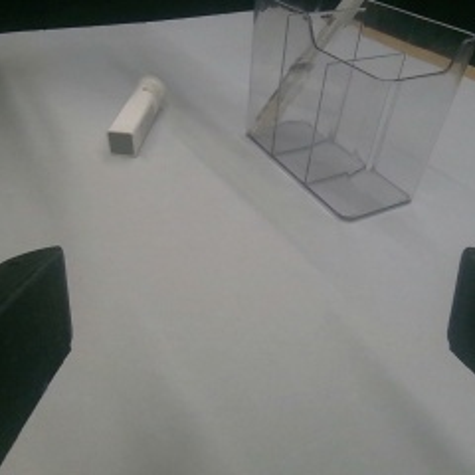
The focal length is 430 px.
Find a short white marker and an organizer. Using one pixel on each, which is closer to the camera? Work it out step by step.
Short white marker: at (133, 121), depth ~ 30.9 cm
Organizer: at (357, 68), depth ~ 21.4 cm
Depths: 21.4 < 30.9
Closer: organizer
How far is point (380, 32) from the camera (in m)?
0.27
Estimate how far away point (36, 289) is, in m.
0.07
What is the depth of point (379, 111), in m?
0.21
